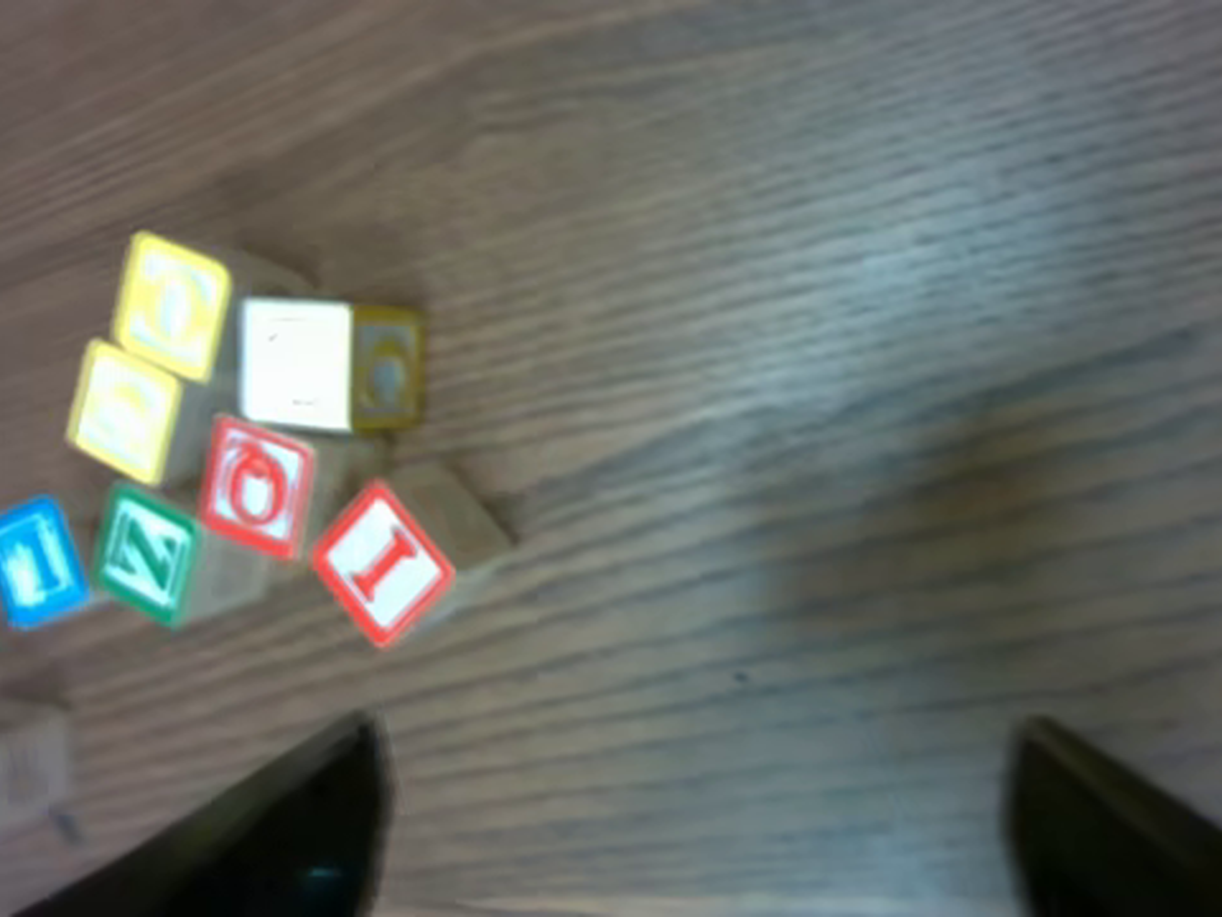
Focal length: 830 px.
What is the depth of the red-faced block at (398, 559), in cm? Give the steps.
Real size ≈ 4.0 cm
Edge pixels: (349, 609), (468, 490)
Size in the image = sqrt((468 - 349)^2 + (609 - 490)^2) = 168 px
Depth = focal length * real size / size in the image = 830 * 4.0 / 168 = 19.8 cm
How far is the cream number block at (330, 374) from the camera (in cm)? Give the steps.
Real size ≈ 3.0 cm
Edge pixels: (328, 431), (334, 301)
Size in the image = sqrt((334 - 328)^2 + (431 - 301)^2) = 130 px
Depth = focal length * real size / size in the image = 830 * 3.0 / 130 = 19.2 cm
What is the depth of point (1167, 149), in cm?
16.7
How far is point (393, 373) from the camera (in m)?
0.206
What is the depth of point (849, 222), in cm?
18.6
